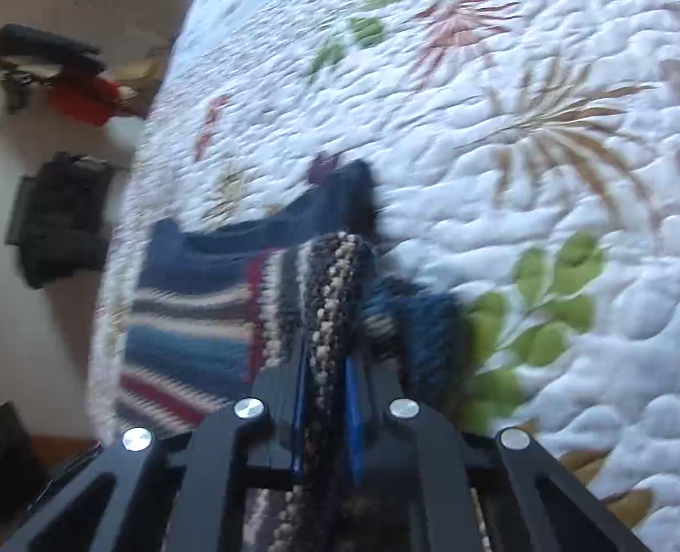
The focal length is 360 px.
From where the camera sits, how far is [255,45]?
0.41m

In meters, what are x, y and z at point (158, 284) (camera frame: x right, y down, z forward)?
(-0.122, 0.007, 0.223)

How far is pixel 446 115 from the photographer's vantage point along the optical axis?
182 mm

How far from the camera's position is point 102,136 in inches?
69.62

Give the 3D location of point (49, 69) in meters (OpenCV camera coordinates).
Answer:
(-1.524, -1.057, 1.191)

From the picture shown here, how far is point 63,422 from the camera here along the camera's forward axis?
156.6 cm

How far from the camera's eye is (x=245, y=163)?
331mm

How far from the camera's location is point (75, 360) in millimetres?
1639

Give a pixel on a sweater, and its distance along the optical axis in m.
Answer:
[330,278], 0.129 m

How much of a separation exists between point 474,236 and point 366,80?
0.514ft

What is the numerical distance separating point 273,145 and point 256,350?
0.22 metres

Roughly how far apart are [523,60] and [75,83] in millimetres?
2248

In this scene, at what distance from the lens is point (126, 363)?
0.747 feet

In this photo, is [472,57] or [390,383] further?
[472,57]

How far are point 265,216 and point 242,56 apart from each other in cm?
30.7

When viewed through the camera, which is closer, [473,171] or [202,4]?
[473,171]

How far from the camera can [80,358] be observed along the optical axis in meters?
1.67

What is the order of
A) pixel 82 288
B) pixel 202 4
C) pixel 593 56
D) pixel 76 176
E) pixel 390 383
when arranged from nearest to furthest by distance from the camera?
pixel 390 383
pixel 593 56
pixel 202 4
pixel 76 176
pixel 82 288
